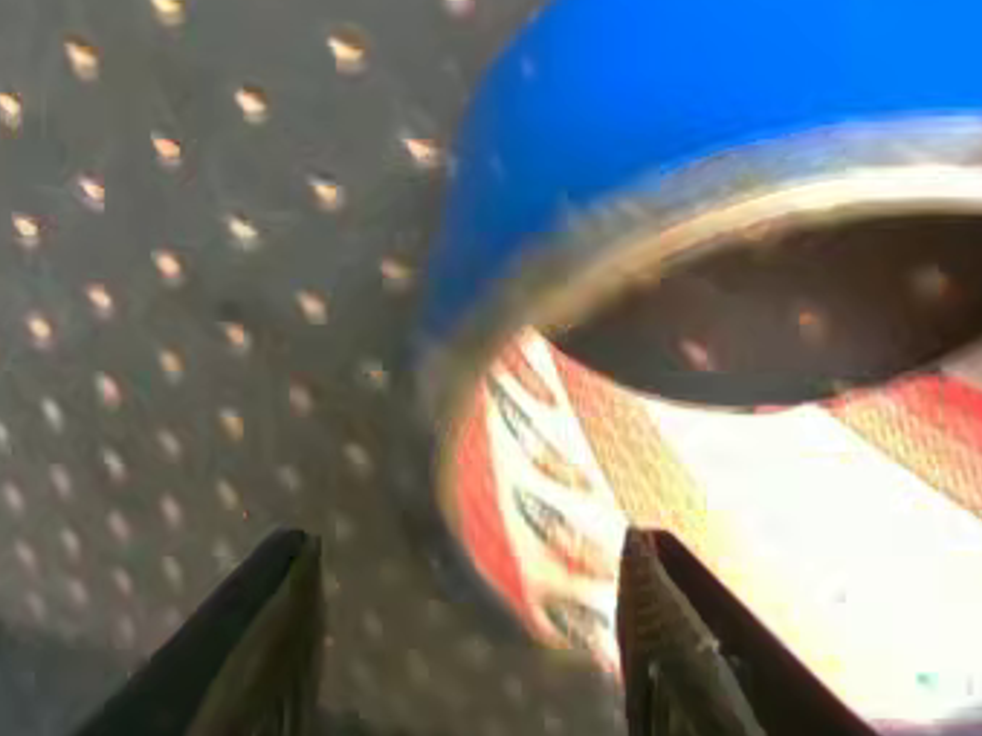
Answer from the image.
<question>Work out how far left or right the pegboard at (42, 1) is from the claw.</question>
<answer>62 mm to the left</answer>
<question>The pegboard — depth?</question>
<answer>134 mm</answer>
